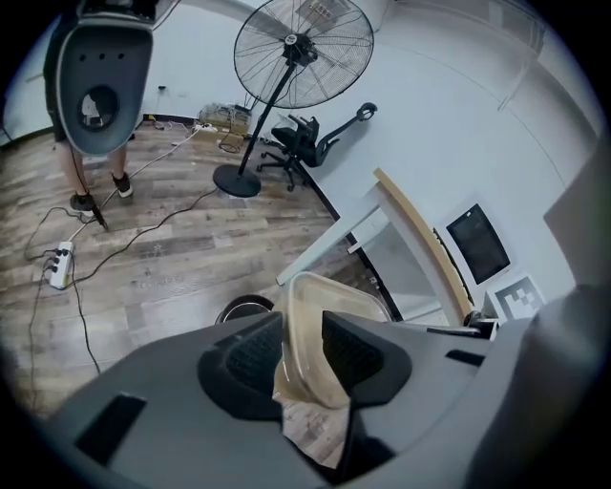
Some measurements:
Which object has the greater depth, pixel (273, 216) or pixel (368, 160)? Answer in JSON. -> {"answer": "pixel (368, 160)"}
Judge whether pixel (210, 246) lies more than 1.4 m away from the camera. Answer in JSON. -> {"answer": false}
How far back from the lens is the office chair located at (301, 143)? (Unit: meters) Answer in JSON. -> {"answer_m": 1.36}
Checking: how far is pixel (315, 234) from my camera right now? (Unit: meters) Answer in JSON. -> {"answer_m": 1.46}
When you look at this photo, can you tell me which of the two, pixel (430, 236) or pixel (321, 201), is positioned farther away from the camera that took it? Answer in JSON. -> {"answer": "pixel (321, 201)"}
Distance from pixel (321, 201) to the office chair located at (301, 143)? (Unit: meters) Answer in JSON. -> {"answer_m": 0.82}
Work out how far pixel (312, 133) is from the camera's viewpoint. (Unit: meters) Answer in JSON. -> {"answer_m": 1.46}
